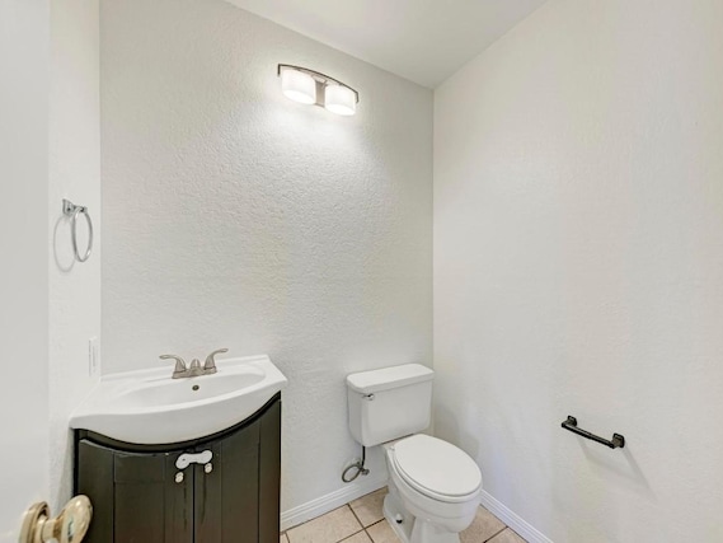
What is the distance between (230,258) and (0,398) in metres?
1.10

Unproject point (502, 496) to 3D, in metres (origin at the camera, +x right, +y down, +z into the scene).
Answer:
(0.73, 1.16, 1.64)

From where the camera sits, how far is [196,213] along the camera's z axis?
1384 millimetres

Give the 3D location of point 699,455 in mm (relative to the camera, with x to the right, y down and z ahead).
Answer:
(1086, 592, 1018)

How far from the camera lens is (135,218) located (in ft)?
4.19

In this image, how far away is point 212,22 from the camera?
56.1 inches

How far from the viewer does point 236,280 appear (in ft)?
4.82

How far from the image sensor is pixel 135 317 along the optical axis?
128cm

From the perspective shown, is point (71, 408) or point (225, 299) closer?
point (71, 408)

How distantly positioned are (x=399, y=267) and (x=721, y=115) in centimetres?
137

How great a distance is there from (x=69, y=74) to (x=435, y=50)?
161cm

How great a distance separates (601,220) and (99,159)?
76.8 inches

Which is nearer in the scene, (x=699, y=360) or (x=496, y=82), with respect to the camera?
(x=699, y=360)

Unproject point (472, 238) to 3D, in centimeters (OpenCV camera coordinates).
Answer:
(63, -19, 180)

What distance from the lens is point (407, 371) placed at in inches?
71.0

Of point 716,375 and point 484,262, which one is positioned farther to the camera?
point 484,262

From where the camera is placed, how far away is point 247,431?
117cm

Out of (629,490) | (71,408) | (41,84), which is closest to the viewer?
(41,84)

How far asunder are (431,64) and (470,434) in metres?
2.13

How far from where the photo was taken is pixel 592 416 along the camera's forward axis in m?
1.28

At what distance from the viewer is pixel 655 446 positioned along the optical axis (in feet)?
3.63

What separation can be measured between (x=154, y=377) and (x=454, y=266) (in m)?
1.60

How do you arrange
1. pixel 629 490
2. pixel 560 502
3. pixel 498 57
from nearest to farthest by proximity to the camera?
pixel 629 490
pixel 560 502
pixel 498 57
